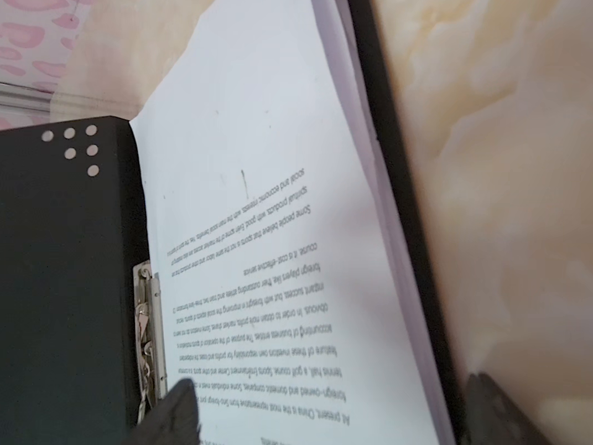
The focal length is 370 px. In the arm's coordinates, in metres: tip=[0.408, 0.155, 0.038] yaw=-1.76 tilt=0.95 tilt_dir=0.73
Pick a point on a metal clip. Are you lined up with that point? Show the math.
Metal clip: pixel (147, 330)
Where the gripper would land if lowered vertically: (389, 368)
Error right in the image ≈ -0.199 m
Error up in the image ≈ -0.033 m (measured in the arm's xy plane; from this camera angle, the point appears above the landing spot)
Image right, in the arm's axes = (cos(yaw), sin(yaw)) = (cos(-1.76), sin(-1.76)) = (-0.188, -0.982)
Image up, in the arm's axes = (-sin(yaw), cos(yaw)) = (0.982, -0.188)
Move = error right · image right + error up · image up = -0.199 · (-0.188, -0.982) + (-0.033) · (0.982, -0.188) = (0.005, 0.202) m
Target = tip + move = (0.408, 0.155) + (0.005, 0.202) = (0.413, 0.357) m
Length of the move = √(0.005² + 0.202²) = 0.202 m
Lined up (within 0.02 m)? 0.202 ≥ 0.02, so no
